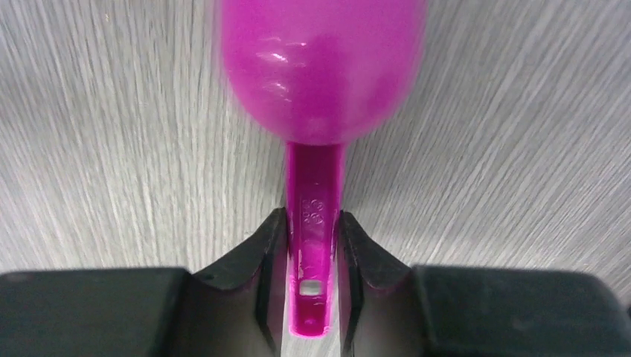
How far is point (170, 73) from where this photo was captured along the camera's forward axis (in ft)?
0.393

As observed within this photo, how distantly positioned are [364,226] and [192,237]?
3.49 inches

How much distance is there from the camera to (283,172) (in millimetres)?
145

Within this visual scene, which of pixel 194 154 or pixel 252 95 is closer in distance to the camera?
pixel 252 95

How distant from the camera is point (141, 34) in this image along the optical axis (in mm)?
112

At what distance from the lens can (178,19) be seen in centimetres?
11.0

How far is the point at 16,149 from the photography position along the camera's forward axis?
135 mm

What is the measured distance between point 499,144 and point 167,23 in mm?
142

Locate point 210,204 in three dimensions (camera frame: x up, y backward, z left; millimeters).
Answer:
(-12, -154, 50)

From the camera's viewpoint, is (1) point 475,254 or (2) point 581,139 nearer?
(2) point 581,139

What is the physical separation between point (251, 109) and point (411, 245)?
11.3 cm

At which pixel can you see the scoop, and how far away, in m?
(321, 67), 0.100 m

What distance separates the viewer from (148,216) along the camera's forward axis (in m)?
0.157

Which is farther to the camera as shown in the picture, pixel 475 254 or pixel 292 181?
pixel 475 254

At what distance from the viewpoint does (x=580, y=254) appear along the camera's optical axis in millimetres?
183

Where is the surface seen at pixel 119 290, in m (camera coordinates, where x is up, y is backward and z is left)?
(-0.011, -0.033, 0.020)

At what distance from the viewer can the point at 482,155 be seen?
14.4 centimetres

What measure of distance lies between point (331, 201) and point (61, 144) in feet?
0.380
